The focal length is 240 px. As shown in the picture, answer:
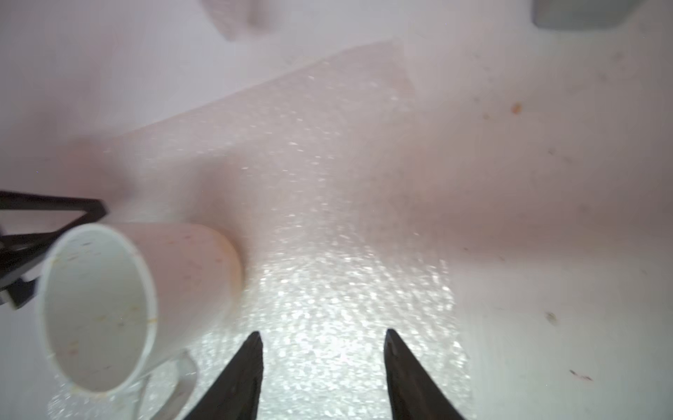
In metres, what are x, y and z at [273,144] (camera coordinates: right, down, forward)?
(-0.051, -0.057, 0.219)

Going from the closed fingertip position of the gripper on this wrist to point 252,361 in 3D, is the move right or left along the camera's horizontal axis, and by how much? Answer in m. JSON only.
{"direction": "left", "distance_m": 0.026}

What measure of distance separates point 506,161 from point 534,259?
0.224 ft

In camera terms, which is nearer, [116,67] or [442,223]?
[442,223]

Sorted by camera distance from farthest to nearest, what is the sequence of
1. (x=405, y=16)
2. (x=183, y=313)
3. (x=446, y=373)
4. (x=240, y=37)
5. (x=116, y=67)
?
(x=116, y=67) → (x=240, y=37) → (x=405, y=16) → (x=446, y=373) → (x=183, y=313)

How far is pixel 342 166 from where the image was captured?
203 millimetres

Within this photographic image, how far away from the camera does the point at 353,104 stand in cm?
20.4

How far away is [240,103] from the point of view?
0.757 feet

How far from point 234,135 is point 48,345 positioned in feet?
0.610

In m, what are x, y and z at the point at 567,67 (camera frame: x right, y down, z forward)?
(0.173, -0.096, 0.170)

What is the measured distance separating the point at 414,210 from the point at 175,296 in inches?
6.84

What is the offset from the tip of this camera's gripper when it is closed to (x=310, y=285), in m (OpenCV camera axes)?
(-0.016, 0.010, 0.107)

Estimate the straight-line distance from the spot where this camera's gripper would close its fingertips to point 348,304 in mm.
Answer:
103

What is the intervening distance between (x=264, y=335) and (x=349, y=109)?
7.89 inches

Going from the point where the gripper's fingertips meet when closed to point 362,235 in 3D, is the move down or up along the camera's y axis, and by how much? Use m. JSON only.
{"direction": "up", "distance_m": 0.031}

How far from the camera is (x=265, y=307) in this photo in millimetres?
211

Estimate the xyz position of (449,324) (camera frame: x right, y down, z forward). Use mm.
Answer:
(91, 80, 176)

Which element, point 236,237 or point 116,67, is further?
point 116,67

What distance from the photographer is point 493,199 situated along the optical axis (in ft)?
0.574

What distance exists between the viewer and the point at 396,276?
187 mm

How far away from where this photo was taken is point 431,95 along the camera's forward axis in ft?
0.624

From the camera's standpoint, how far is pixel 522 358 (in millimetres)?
164

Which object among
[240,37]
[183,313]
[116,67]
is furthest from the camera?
[116,67]

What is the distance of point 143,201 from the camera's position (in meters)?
0.250

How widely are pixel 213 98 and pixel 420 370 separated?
0.876ft

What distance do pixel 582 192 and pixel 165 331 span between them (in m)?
0.281

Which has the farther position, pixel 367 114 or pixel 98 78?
pixel 98 78
